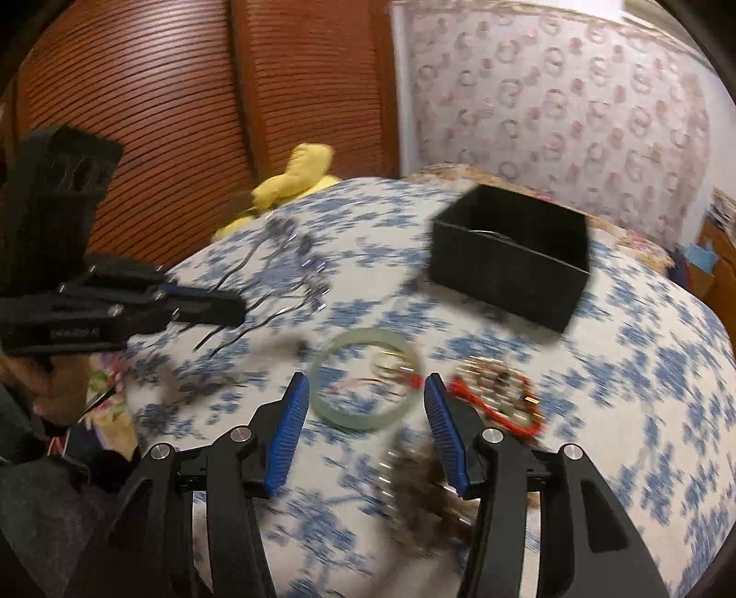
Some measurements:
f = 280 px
How far is pixel (254, 222) from pixel (606, 357) (m)? Answer in JSON. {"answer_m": 0.442}
pixel (373, 216) or pixel (508, 379) nearer to camera
Answer in JSON. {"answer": "pixel (508, 379)"}
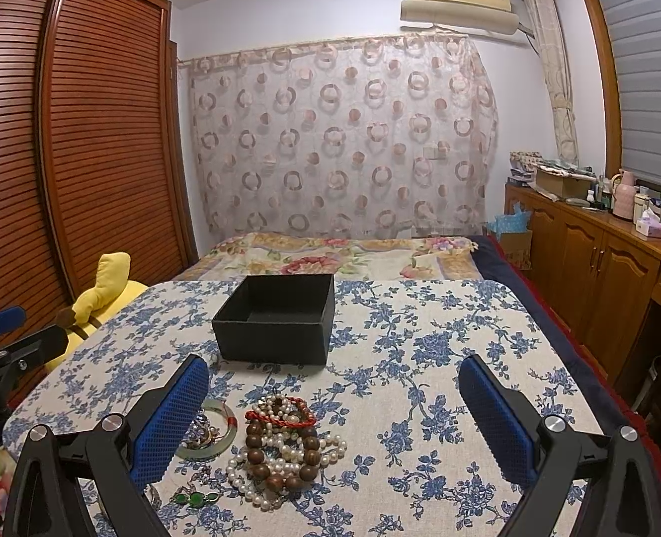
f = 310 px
How far is pixel (550, 270) from pixel (581, 147) (m)? Answer in JSON. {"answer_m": 0.930}
pixel (278, 22) or pixel (126, 174) nearer to camera
Answer in JSON. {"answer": "pixel (126, 174)"}
